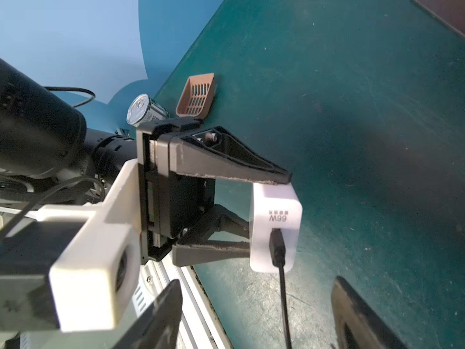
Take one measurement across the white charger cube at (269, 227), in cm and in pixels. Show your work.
True size ~ 3.0 cm
Edge pixels: (250, 227), (299, 228)
Apparent size = sqrt((299 - 250)**2 + (228 - 227)**2) = 49 px
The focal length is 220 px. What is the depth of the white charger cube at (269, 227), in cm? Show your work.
Distance from the camera = focal length * true size / apparent size = 220 * 3.0 / 49 = 13.5 cm
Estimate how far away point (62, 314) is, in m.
0.08
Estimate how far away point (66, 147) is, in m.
0.16
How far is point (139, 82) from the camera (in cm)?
62.2
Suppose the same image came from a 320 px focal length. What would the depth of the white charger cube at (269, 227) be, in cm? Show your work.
Distance from the camera = focal length * true size / apparent size = 320 * 3.0 / 49 = 19.6 cm
